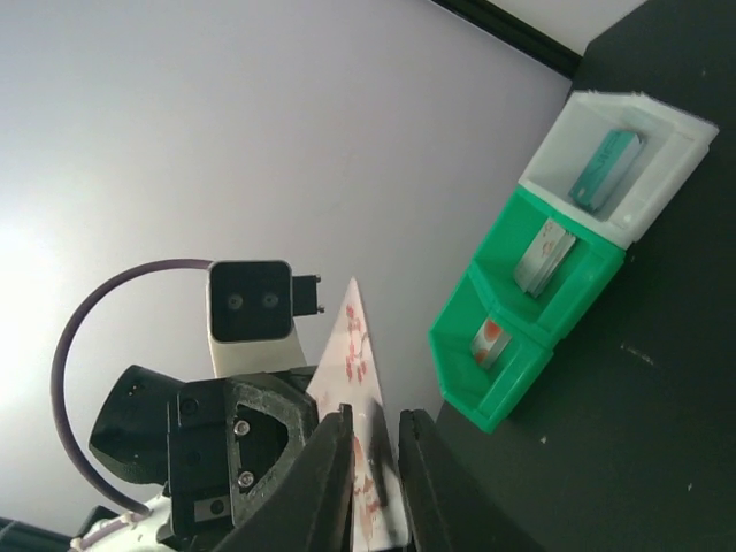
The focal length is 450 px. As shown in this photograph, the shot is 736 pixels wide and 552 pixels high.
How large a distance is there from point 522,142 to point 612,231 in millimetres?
415

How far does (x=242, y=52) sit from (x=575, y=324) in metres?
0.615

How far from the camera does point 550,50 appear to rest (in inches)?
30.10

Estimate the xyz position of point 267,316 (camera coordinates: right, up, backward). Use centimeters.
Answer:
(-5.0, -2.0, -23.5)

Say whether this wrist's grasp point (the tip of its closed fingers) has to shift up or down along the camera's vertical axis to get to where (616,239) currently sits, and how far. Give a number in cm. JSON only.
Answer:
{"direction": "up", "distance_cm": 6.8}

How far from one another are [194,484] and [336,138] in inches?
23.91

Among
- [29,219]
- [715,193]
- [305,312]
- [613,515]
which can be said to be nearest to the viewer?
[305,312]

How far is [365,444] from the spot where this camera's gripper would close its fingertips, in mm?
10

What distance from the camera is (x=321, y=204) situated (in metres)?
0.718

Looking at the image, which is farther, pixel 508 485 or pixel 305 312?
pixel 508 485

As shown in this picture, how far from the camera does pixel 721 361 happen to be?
31.5 centimetres

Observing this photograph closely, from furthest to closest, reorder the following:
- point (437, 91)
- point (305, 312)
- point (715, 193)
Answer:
point (437, 91)
point (715, 193)
point (305, 312)

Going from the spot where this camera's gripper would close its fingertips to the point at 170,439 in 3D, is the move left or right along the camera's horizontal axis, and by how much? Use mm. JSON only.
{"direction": "left", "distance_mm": 92}

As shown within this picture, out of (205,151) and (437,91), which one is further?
(437,91)

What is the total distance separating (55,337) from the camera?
0.654m

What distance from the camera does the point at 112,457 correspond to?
0.260m

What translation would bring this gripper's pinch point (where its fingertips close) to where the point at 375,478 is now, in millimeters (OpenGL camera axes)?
(0, -11, -3)

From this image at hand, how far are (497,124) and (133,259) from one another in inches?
24.71

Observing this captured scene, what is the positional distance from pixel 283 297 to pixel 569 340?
14.06 inches

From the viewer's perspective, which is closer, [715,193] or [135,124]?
[715,193]

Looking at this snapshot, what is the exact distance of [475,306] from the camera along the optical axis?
0.622 meters

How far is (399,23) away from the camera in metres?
0.738

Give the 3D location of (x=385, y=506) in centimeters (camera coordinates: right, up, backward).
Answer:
(0.5, -4.9, -9.5)

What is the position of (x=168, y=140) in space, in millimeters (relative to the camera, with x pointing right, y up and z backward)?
(-294, 206, -675)

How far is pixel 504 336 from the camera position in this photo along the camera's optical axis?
1.895 feet

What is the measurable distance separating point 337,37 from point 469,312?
1.586 feet

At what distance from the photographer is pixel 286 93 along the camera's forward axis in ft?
2.321
